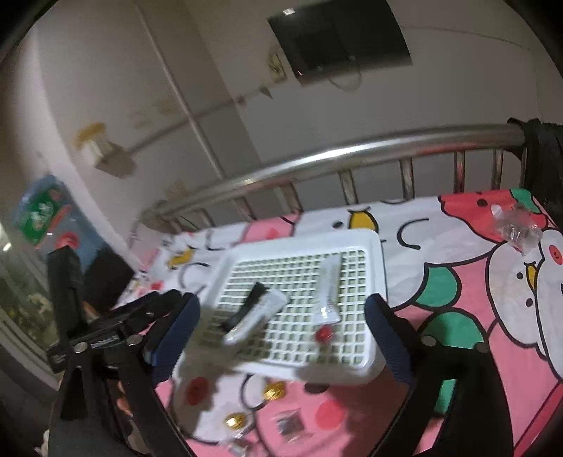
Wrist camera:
Would pixel <258, 184> be more than 0.94 m from the camera in this shot?
[A] Yes [B] No
B
Would you say pixel <138, 265> is behind pixel <114, 174>, depth-wise, from the camera's view?
[A] No [B] Yes
B
Need depth of pixel <412, 323> from the camera.
[A] 1.792 m [B] 0.456 m [C] 0.230 m [D] 0.904 m
C
